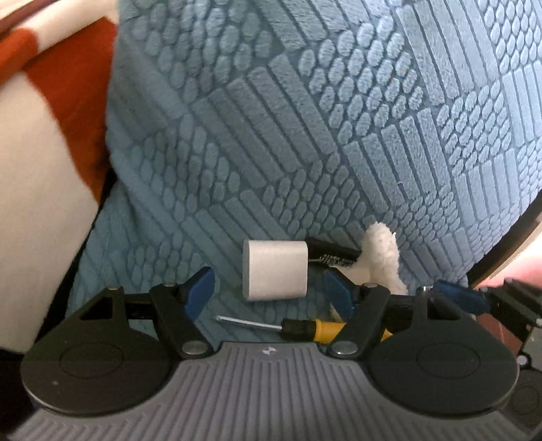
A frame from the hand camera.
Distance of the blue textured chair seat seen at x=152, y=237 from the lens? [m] Depth: 0.154 m.
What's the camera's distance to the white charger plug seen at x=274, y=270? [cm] Its depth is about 17.0 cm.
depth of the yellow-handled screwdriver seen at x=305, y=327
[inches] The depth is 6.5 in.
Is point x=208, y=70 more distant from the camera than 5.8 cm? yes
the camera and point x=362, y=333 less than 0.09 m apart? yes
